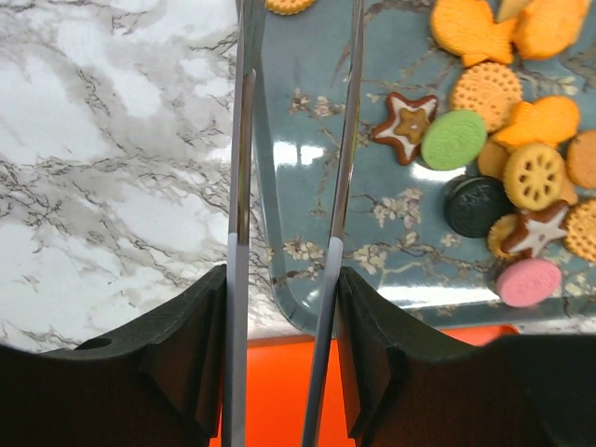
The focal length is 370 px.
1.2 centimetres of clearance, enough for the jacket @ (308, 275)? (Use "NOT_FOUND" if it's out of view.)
NOT_FOUND

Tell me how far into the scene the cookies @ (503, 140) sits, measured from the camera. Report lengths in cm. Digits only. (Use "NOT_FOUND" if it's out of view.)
24.1

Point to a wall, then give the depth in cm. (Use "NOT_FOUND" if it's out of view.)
NOT_FOUND

